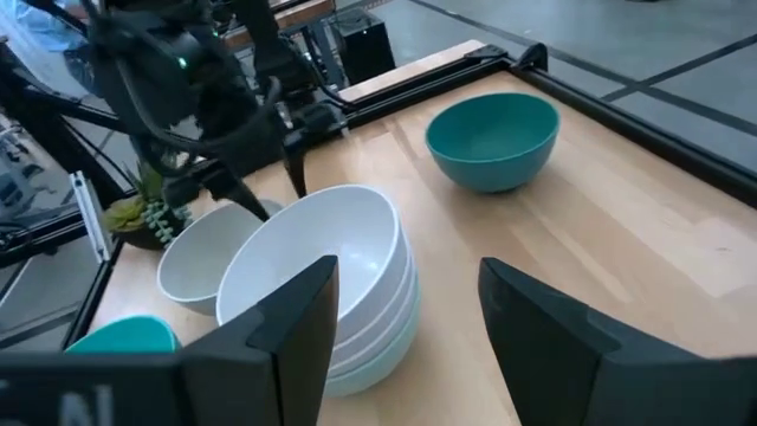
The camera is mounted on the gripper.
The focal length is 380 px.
How wide is the bright turquoise smooth bowl at (x=492, y=134) from the gripper's point of view? Measure in cm. It's about 14.3 centimetres across.
what depth is the small spiky potted plant at (x=143, y=220) at
Measure in cm. 53.3 centimetres from the camera.
